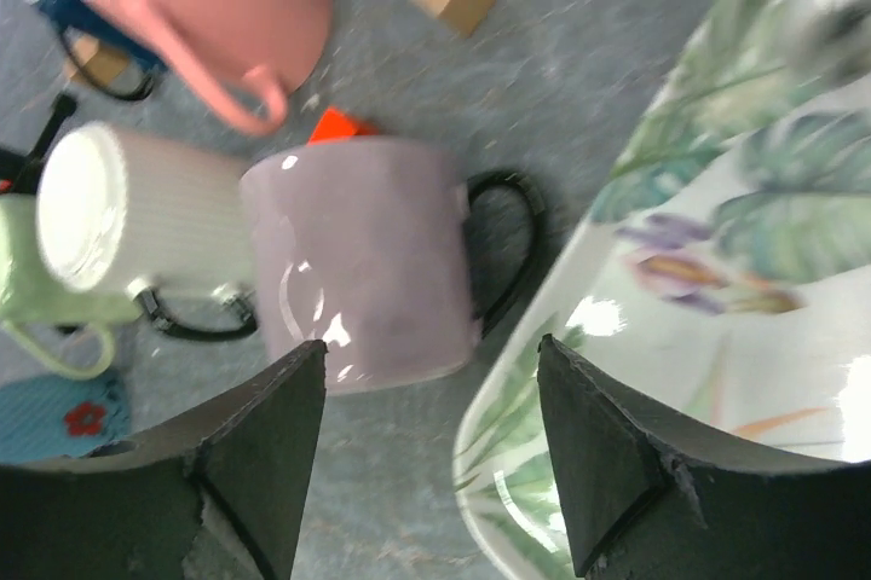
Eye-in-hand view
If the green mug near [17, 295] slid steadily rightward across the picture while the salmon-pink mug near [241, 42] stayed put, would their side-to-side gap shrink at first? yes
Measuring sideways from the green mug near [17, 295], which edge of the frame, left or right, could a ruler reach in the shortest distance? left
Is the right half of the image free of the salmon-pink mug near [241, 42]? yes
